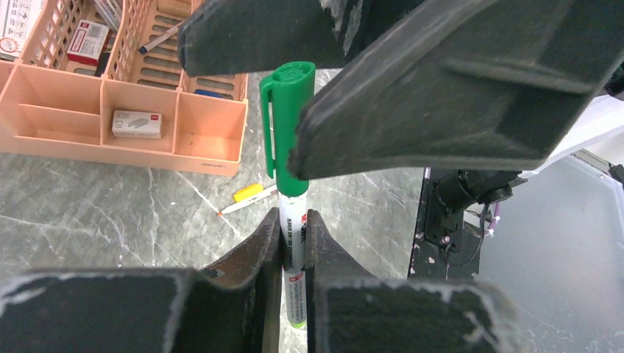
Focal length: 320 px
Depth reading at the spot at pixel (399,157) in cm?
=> Around 6.8 cm.
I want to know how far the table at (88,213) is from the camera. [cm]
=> Around 37.3 cm.
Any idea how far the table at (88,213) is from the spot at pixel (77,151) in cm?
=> Around 7.6 cm.
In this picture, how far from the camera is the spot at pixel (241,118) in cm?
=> Around 42.0 cm.
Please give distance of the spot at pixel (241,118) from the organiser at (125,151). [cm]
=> Around 14.5 cm.
